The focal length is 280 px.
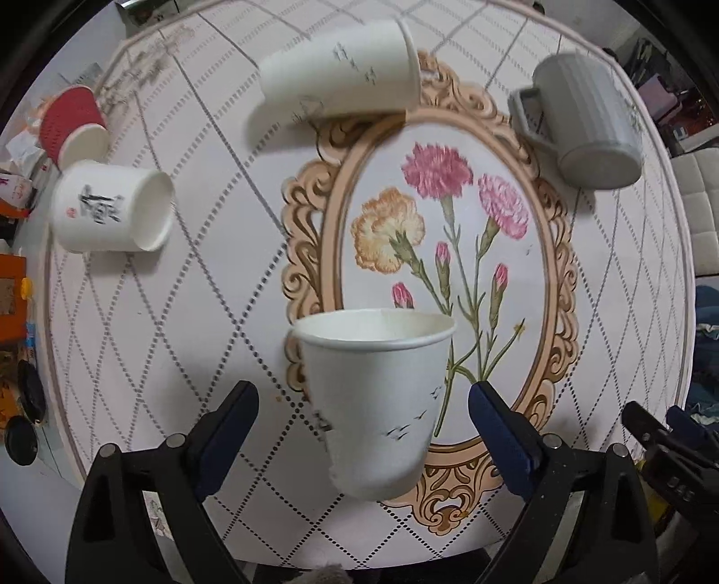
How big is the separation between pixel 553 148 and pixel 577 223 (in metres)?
0.064

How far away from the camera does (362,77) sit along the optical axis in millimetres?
112

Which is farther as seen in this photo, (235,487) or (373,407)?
(235,487)

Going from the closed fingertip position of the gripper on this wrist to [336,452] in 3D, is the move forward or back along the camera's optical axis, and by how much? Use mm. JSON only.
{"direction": "back", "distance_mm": 23}

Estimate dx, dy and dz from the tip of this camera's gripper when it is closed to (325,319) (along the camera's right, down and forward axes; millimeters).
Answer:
(-19, -27, 18)

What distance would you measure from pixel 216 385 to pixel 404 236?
0.154m

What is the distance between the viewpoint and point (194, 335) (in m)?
0.159

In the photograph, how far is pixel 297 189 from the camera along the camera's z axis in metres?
0.160

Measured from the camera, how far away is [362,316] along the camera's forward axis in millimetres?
155

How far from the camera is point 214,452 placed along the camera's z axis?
6.8 cm

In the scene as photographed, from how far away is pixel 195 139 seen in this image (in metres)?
0.157

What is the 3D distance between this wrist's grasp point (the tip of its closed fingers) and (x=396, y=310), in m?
0.048

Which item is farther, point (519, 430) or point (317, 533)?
point (317, 533)

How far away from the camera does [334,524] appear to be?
162 millimetres

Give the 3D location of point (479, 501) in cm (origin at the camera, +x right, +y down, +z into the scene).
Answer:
(9.5, 15.8, 16.5)

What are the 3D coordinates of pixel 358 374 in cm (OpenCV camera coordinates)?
(-0.1, 2.3, 9.0)

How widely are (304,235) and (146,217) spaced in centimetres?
10.6

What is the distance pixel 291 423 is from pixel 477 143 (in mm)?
233

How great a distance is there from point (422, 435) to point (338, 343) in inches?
2.23

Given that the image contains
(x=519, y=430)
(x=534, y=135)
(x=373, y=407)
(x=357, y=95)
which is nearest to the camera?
(x=519, y=430)

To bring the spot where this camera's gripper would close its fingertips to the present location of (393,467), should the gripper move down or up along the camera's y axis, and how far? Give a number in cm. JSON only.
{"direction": "down", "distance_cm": 3.6}

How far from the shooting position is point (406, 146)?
0.533ft

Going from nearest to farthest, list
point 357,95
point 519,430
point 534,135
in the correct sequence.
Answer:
point 519,430 < point 357,95 < point 534,135

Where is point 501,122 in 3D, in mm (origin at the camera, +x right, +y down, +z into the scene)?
(112, -147, 165)

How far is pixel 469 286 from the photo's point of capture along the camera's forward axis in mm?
163

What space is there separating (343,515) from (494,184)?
10.42 inches

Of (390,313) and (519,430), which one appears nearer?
(519,430)
